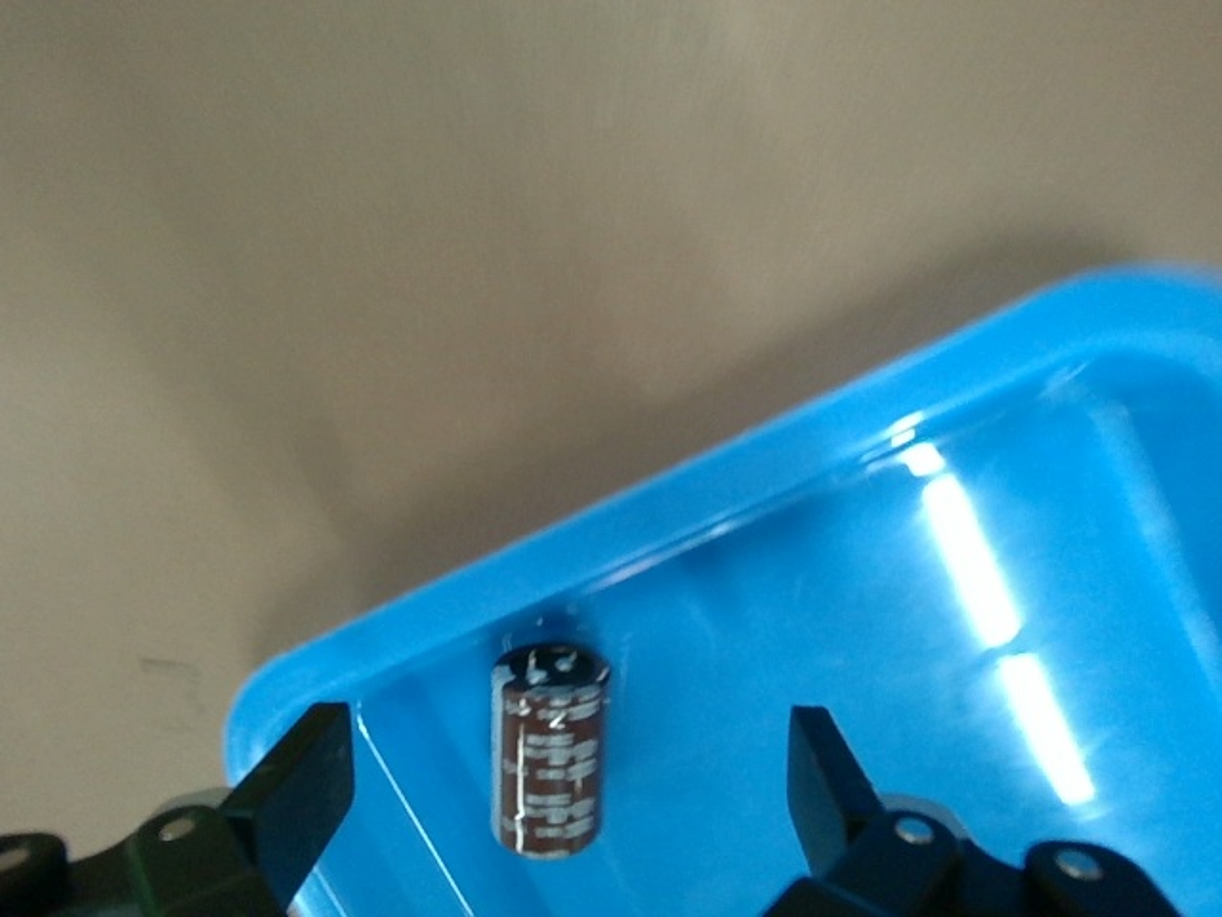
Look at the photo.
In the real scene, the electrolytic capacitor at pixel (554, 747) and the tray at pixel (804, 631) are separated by 7.0cm, point to point.
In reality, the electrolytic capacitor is 2.8cm wide.
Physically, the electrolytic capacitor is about 5.5cm in length.
